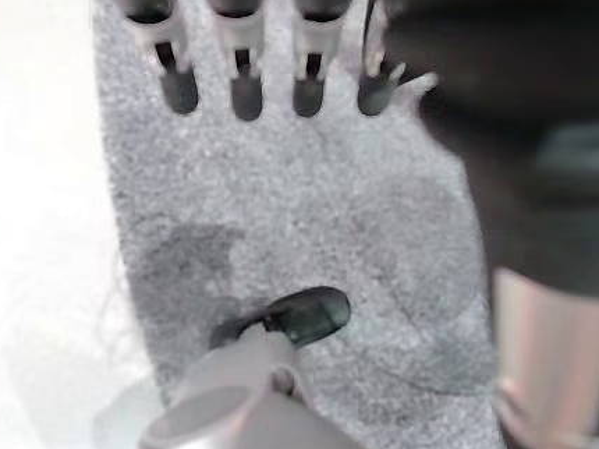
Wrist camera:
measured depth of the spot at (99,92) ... 61 cm
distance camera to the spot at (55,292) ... 57 cm
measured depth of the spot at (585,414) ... 8 cm
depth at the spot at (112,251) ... 59 cm
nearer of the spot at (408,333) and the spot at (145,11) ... the spot at (145,11)
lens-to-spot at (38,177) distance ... 58 cm
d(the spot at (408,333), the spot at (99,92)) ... 56 cm
